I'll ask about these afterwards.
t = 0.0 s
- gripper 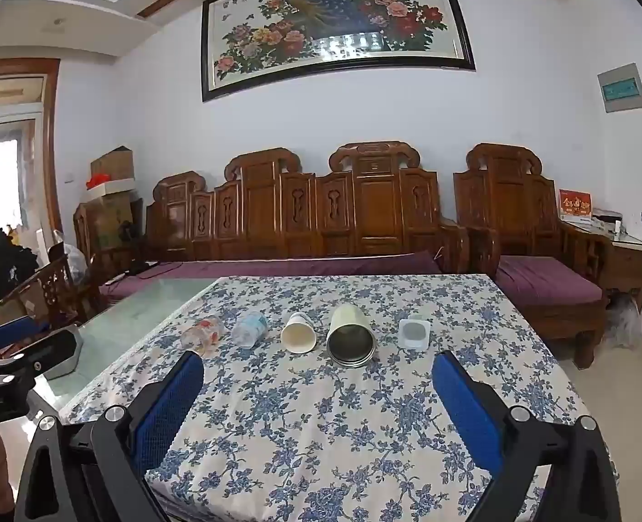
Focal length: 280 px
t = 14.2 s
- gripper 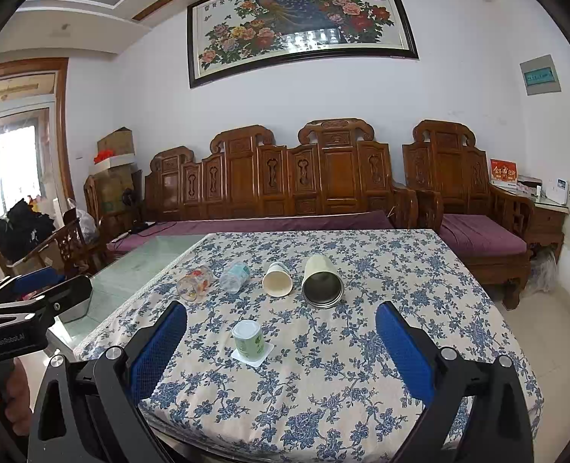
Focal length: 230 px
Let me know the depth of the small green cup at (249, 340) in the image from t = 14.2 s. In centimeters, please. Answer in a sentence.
The small green cup at (249, 340) in the image from t = 14.2 s has a depth from the camera of 34.7 cm.
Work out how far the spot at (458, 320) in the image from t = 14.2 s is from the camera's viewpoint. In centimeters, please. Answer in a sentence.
The z-distance from the camera to the spot at (458, 320) in the image from t = 14.2 s is 36.3 cm.
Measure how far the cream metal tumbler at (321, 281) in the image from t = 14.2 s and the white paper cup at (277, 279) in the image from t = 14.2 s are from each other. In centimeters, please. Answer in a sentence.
The distance separating the cream metal tumbler at (321, 281) in the image from t = 14.2 s and the white paper cup at (277, 279) in the image from t = 14.2 s is roughly 10.7 cm.
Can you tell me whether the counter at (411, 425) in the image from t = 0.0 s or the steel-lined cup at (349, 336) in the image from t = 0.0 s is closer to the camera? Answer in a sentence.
Between the counter at (411, 425) in the image from t = 0.0 s and the steel-lined cup at (349, 336) in the image from t = 0.0 s, the one that comes first in depth is the counter.
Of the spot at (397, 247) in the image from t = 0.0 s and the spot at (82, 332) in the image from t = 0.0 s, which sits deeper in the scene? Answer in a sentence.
Between the spot at (82, 332) in the image from t = 0.0 s and the spot at (397, 247) in the image from t = 0.0 s, the one that lies farther from the camera is the spot at (397, 247) in the image from t = 0.0 s.
